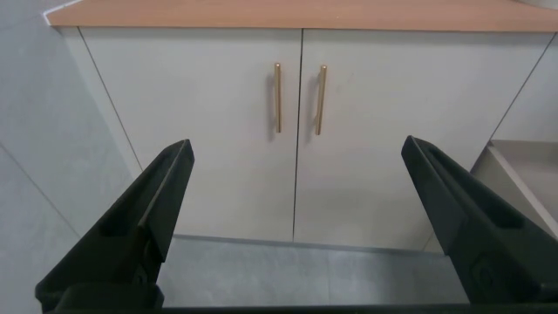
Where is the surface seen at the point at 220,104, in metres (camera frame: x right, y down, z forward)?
(-0.117, -0.120, 0.577)

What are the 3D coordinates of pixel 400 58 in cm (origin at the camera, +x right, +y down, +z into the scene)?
(21.4, -18.0, 48.2)

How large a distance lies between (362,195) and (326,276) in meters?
0.362

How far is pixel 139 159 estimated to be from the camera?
0.705m

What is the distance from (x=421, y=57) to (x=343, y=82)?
0.137 metres

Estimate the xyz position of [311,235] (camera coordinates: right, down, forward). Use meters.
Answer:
(0.107, 0.224, 0.873)

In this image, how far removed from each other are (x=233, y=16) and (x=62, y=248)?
1.765 ft

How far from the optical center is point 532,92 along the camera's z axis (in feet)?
1.652

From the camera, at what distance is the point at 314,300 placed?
0.874m

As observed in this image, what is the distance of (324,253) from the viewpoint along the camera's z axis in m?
0.991

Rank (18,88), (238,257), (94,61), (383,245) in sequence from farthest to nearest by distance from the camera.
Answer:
(238,257) > (383,245) > (94,61) > (18,88)

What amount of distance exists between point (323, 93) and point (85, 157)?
50.5 centimetres

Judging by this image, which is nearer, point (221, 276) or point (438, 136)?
point (438, 136)

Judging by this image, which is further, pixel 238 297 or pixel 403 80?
pixel 238 297

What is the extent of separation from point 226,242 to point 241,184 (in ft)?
1.251

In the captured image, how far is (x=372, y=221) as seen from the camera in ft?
2.622

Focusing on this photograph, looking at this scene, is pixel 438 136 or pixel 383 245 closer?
pixel 438 136

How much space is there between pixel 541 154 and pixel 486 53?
1.024 ft

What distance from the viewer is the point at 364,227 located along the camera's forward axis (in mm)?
819

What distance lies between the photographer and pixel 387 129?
0.584 metres

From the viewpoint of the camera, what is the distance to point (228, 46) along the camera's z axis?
1.619ft

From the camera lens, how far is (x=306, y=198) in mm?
757

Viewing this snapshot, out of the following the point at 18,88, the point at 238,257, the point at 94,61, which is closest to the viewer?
the point at 18,88
